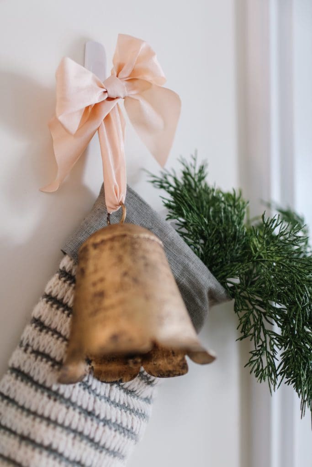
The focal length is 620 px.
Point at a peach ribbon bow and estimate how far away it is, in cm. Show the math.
Position in the image: (107, 114)
Edge pixels: (54, 191), (150, 48)
Apparent span = sqrt((150 - 54)^2 + (191 - 48)^2) = 172 px
Real span ≈ 18.2 cm
Distance = focal length * real span / apparent span = 620 * 18.2 / 172 = 65.6 cm
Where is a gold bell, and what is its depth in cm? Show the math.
Position in the image: (129, 310)
Edge pixels: (123, 205), (137, 373)
Apparent span = sqrt((137 - 123)^2 + (373 - 205)^2) = 169 px
Real span ≈ 14.9 cm
Distance = focal length * real span / apparent span = 620 * 14.9 / 169 = 54.7 cm
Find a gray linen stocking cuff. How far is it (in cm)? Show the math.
Position in the image: (174, 251)
Edge pixels: (94, 205), (223, 300)
Apparent span = sqrt((223 - 94)^2 + (300 - 205)^2) = 160 px
Real span ≈ 17.5 cm
Distance = focal length * real span / apparent span = 620 * 17.5 / 160 = 67.8 cm
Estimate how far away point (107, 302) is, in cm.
53.9
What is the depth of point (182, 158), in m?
0.784
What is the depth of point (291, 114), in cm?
87.4
